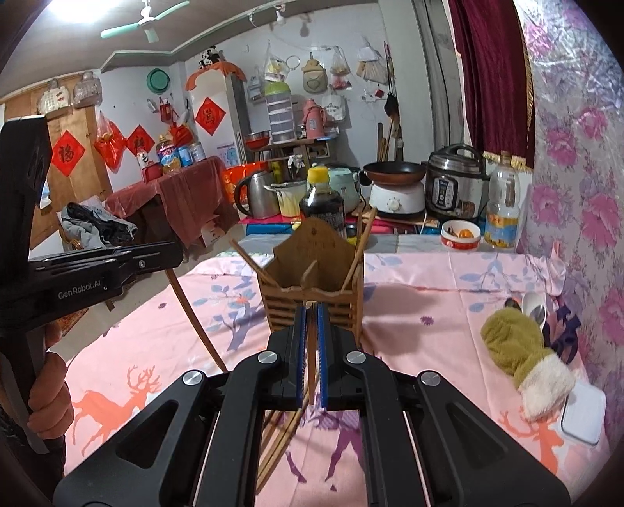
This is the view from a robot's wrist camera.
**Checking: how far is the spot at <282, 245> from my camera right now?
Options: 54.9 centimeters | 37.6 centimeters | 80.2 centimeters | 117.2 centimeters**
37.6 centimeters

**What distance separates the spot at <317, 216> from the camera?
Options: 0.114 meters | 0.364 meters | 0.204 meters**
0.364 meters

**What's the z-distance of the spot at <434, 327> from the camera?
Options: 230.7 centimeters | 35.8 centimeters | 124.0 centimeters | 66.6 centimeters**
35.8 centimeters

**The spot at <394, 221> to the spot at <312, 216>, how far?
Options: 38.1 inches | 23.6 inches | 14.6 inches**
23.6 inches

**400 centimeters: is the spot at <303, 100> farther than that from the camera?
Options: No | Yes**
No

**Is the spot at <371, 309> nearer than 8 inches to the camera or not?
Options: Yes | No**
No

